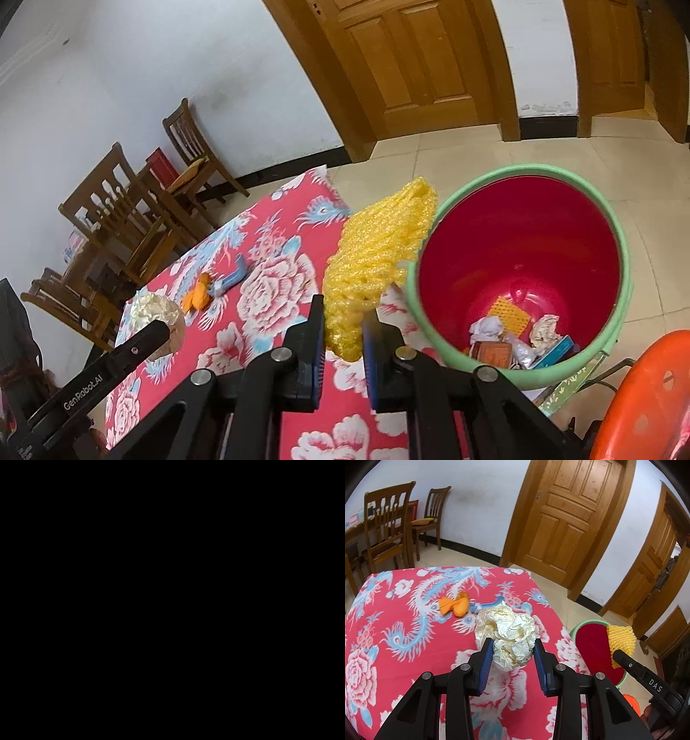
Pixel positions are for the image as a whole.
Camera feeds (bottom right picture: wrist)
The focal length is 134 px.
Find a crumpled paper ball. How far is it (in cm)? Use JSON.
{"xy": [508, 632], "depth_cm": 11.2}
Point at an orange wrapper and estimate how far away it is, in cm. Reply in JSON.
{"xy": [455, 606], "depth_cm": 23.8}
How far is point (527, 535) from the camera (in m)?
1.387
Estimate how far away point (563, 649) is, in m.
0.256
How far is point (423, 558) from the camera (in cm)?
130.7
